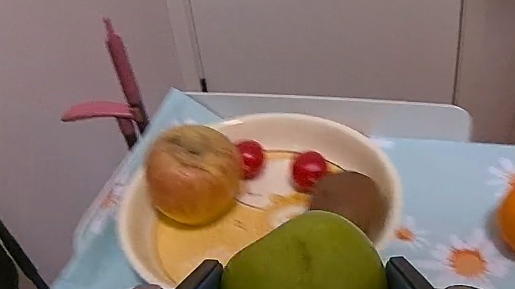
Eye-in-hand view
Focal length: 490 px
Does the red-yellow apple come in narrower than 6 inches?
Yes.
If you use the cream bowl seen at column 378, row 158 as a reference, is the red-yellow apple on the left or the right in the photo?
left
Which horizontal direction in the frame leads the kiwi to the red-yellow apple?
left
